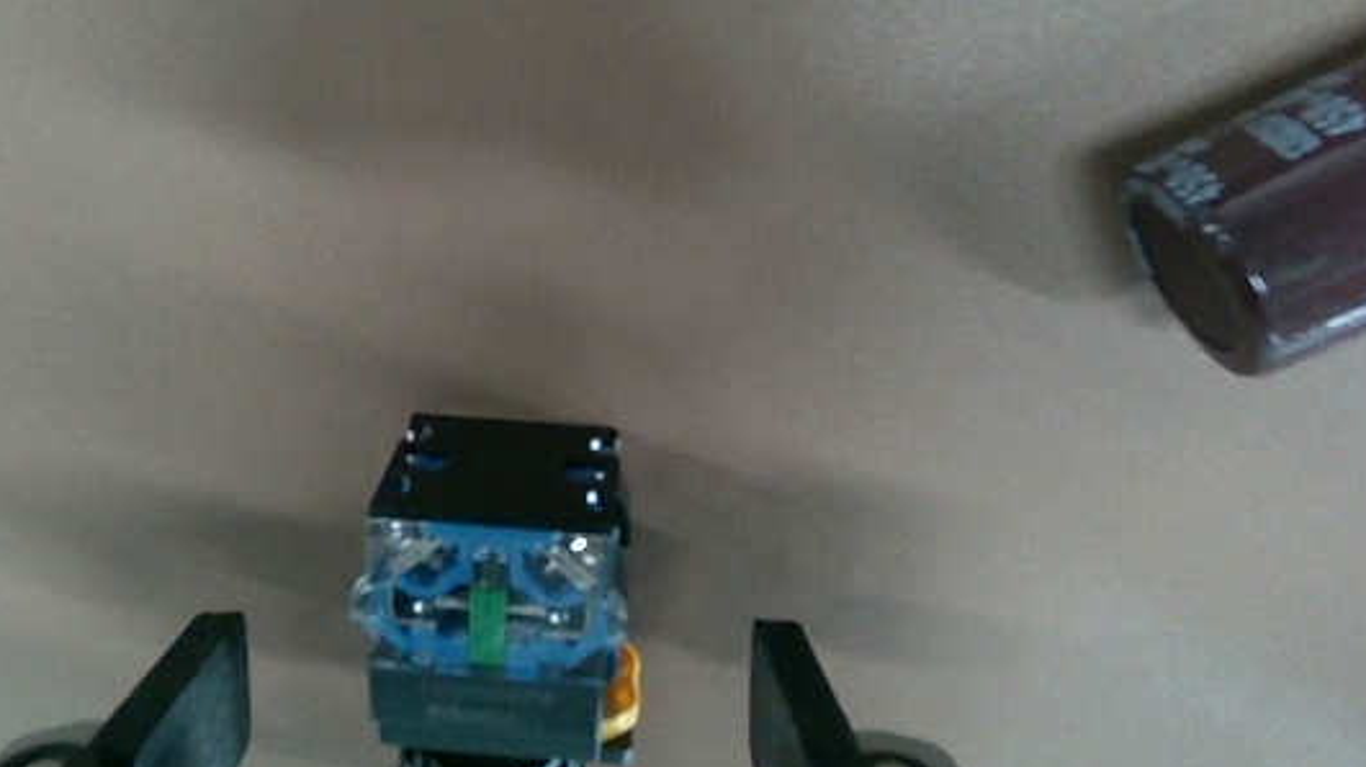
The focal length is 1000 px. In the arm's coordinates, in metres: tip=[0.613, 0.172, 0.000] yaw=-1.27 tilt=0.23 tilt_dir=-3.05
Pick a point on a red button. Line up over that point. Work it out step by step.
Red button: at (492, 629)
Going straight down, the gripper lands at: (506, 652)
Error right in the picture ≈ 0.001 m
Error up in the picture ≈ 0.023 m
Picture right, in the arm's axes = (cos(yaw), sin(yaw)) = (cos(-1.27), sin(-1.27)) = (0.296, -0.955)
Picture up, in the arm's axes = (-sin(yaw), cos(yaw)) = (0.955, 0.296)
Move = error right * picture right + error up * picture up = 0.001 * (0.296, -0.955) + 0.023 * (0.955, 0.296) = (0.022, 0.006) m
Target = tip + move = (0.613, 0.172) + (0.022, 0.006) = (0.635, 0.178) m
Length of the move = sqrt(0.022^2 + 0.006^2) = 0.023 m
Lined up before moving (within 0.02 m)? 0.023 >= 0.02, so no
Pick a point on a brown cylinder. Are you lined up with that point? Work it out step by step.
Brown cylinder: at (1274, 238)
Going straight down, the gripper lands at: (506, 652)
Error right in the picture ≈ 0.092 m
Error up in the picture ≈ 0.078 m
Picture right, in the arm's axes = (cos(yaw), sin(yaw)) = (cos(-1.27), sin(-1.27)) = (0.296, -0.955)
Picture up, in the arm's axes = (-sin(yaw), cos(yaw)) = (0.955, 0.296)
Move = error right * picture right + error up * picture up = 0.092 * (0.296, -0.955) + 0.078 * (0.955, 0.296) = (0.102, -0.065) m
Target = tip + move = (0.613, 0.172) + (0.102, -0.065) = (0.715, 0.107) m
Length of the move = sqrt(0.102^2 + (-0.065)^2) = 0.121 m
Lined up (within 0.02 m)? 0.121 >= 0.02, so no
